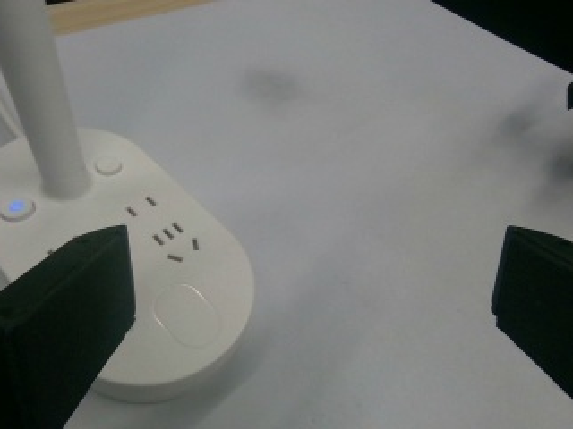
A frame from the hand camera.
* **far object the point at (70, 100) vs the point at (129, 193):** point at (70, 100)
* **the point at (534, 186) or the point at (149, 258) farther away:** point at (534, 186)
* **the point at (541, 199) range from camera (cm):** 35
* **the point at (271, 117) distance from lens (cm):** 34
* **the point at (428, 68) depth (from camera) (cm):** 46
